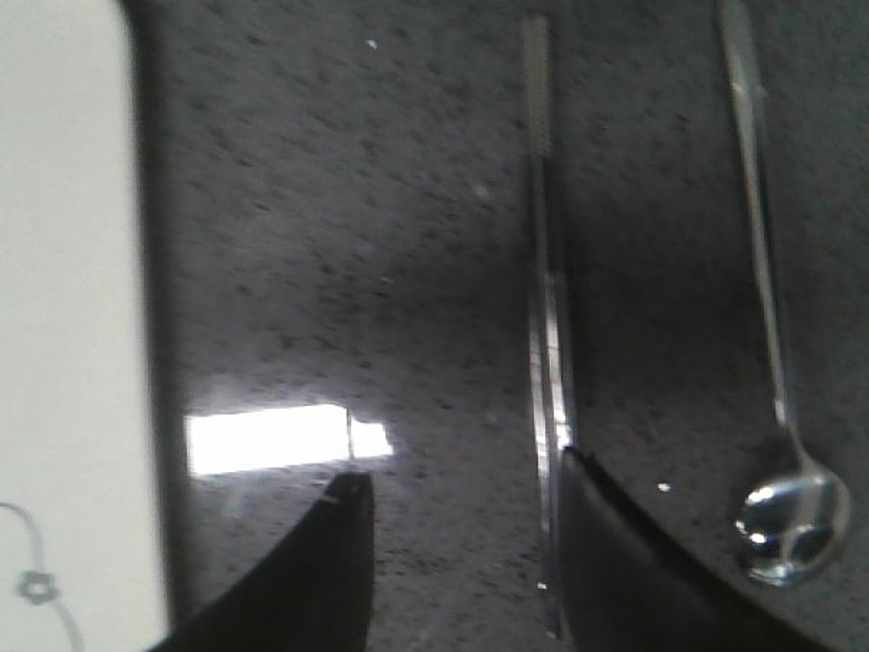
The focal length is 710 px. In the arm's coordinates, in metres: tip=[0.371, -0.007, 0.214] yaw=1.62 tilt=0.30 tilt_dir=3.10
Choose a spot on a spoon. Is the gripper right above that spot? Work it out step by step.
Spoon: pixel (794, 517)
Where the gripper would land: (462, 413)
Error right in the image ≈ 0.104 m
Error up in the image ≈ -0.037 m
Image right, in the arm's axes = (cos(yaw), sin(yaw)) = (cos(1.62), sin(1.62)) = (-0.049, 0.999)
Image up, in the arm's axes = (-sin(yaw), cos(yaw)) = (-0.999, -0.049)
Move = error right * image right + error up * image up = 0.104 * (-0.049, 0.999) + (-0.037) * (-0.999, -0.049) = (0.032, 0.106) m
Goal = tip + move = (0.371, -0.007) + (0.032, 0.106) = (0.403, 0.099) m
Length of the move = sqrt(0.032^2 + 0.106^2) = 0.111 m
Lined up (within 0.02 m)? 0.111 >= 0.02, so no
